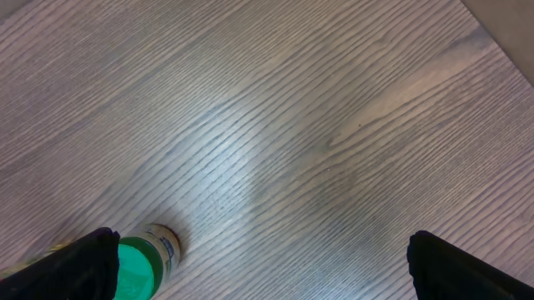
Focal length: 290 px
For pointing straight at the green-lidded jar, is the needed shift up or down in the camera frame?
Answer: down
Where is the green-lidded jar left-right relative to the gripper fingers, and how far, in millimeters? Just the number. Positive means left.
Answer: +117
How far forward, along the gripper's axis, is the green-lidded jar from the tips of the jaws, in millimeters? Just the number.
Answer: 135
